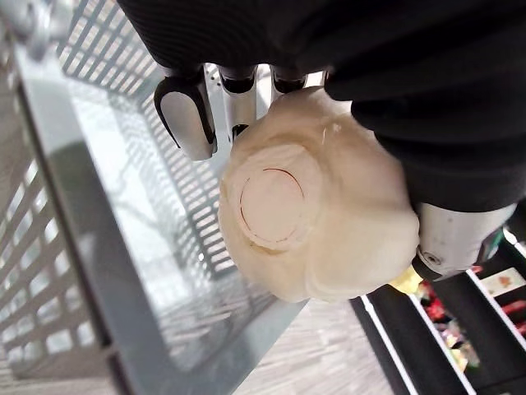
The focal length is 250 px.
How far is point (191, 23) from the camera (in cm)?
6.4
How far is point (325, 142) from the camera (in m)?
0.087
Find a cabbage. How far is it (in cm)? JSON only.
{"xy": [305, 214], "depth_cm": 8.5}
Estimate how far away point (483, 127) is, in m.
0.048
